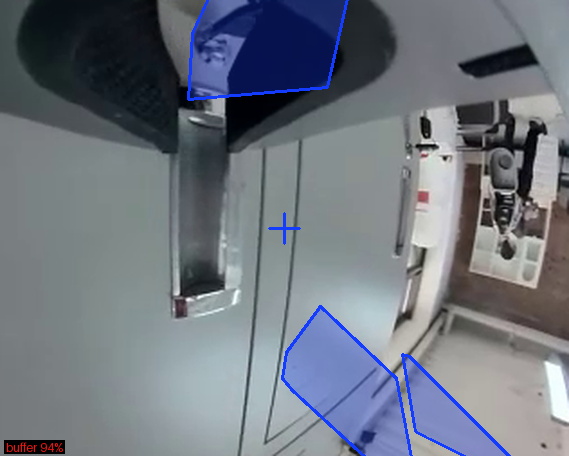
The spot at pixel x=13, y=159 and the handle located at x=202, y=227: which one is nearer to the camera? the spot at pixel x=13, y=159
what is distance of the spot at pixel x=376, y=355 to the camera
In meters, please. roughly 0.379 meters
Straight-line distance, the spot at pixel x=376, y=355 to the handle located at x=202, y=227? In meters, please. roughly 0.359 meters
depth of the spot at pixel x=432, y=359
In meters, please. roughly 3.199 meters
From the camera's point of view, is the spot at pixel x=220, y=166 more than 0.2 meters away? no
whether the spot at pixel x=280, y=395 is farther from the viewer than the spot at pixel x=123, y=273 yes
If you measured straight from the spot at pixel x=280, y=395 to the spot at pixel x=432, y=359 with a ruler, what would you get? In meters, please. roughly 3.862 meters
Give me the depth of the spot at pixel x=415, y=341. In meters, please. roughly 3.097 meters
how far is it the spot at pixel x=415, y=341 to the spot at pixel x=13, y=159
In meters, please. roughly 3.709 meters
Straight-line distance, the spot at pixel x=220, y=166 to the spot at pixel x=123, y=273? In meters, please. roughly 0.069 meters
